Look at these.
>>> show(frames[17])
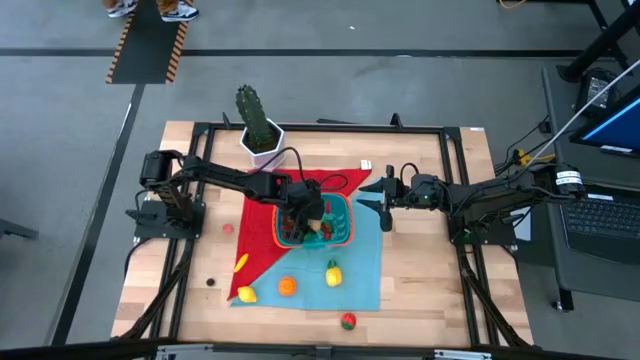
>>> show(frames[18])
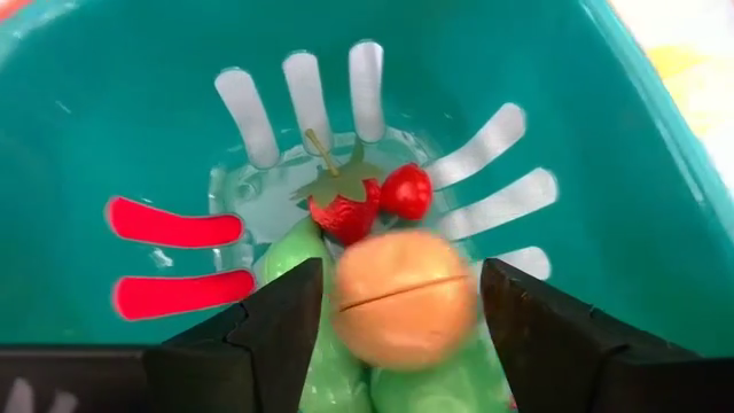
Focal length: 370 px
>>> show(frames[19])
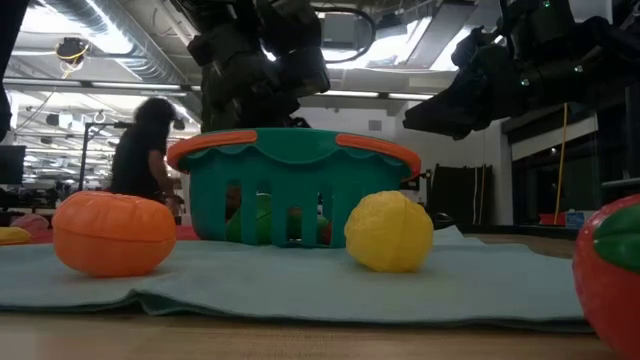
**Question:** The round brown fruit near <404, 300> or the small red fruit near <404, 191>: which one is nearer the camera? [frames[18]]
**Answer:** round brown fruit

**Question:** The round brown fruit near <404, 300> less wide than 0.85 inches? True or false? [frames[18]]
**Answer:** false

